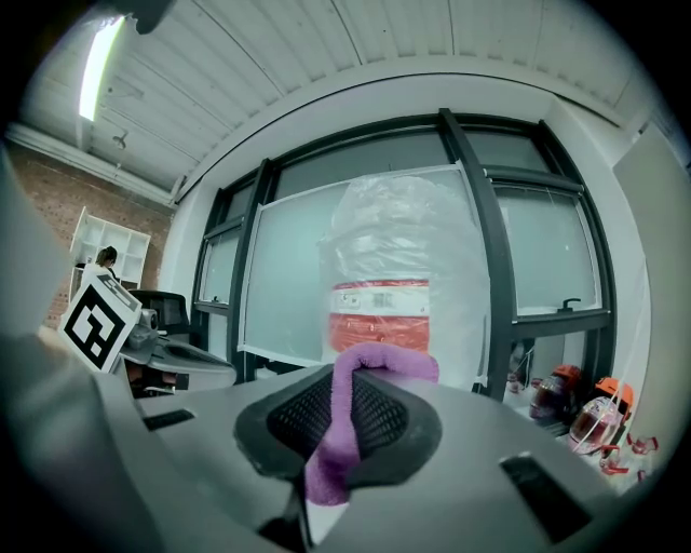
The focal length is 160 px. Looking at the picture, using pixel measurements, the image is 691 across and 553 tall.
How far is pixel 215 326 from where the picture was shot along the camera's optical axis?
4.857 ft

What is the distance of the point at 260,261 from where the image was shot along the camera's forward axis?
120.9cm

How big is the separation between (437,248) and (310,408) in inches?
7.07

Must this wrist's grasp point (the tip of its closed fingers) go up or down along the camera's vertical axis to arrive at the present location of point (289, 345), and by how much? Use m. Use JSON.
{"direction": "down", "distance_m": 0.348}

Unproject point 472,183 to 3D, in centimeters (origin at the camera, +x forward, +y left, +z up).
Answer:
(66.7, -68.4, 54.2)

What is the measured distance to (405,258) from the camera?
164 mm

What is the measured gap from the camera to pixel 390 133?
1041mm

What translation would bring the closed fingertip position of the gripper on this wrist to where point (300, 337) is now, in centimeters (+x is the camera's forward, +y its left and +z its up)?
(86.5, 27.3, -28.6)

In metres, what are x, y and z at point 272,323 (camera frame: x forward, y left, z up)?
(1.071, 0.511, -0.282)

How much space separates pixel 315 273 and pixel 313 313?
0.245 metres

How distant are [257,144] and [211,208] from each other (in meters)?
1.038

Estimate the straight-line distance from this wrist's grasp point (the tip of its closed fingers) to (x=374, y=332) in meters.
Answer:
0.071

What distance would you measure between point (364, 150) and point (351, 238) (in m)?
1.399

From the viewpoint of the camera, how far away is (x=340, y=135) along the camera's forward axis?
1.122 meters

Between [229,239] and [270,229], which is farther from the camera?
[229,239]

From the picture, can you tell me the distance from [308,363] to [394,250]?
0.955 meters

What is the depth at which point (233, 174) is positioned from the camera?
151.9 cm

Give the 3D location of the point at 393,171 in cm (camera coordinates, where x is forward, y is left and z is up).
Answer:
(99.0, -33.6, 78.8)

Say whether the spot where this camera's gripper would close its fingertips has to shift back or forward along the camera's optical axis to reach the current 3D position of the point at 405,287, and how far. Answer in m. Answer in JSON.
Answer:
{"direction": "forward", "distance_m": 0.056}

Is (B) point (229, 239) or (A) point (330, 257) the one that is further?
(B) point (229, 239)

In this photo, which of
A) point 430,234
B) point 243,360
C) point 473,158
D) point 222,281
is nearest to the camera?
point 430,234

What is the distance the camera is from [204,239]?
155.2cm

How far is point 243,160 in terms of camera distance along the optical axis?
1.355 metres

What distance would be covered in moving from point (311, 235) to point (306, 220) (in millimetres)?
146

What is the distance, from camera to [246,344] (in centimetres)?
114.3

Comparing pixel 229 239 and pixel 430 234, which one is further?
pixel 229 239

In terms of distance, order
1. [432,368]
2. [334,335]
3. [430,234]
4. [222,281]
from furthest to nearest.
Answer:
1. [222,281]
2. [334,335]
3. [430,234]
4. [432,368]
